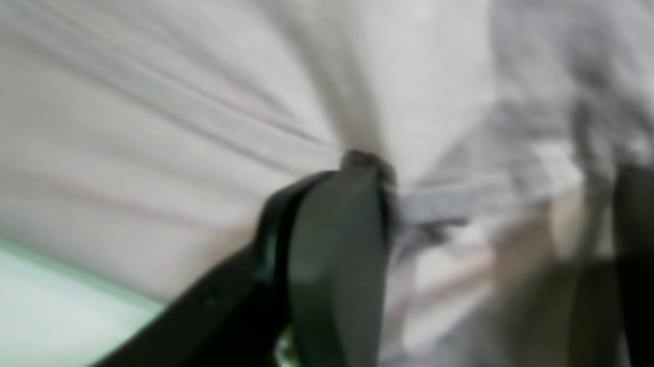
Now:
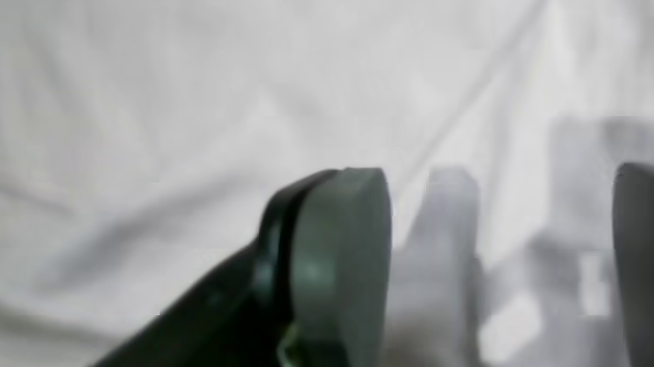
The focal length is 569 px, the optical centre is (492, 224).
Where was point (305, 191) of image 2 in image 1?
on the gripper
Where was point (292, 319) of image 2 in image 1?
on the gripper
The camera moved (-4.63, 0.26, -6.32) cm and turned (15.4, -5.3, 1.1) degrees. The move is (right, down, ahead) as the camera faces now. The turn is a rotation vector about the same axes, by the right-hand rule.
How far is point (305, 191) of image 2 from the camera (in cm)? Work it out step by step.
Same point in image 1: it moves with the camera, so can't triangulate
Estimated depth ≈ 9.0 cm
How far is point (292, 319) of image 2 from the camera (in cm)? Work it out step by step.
Same point in image 1: it moves with the camera, so can't triangulate
Estimated depth ≈ 8.4 cm
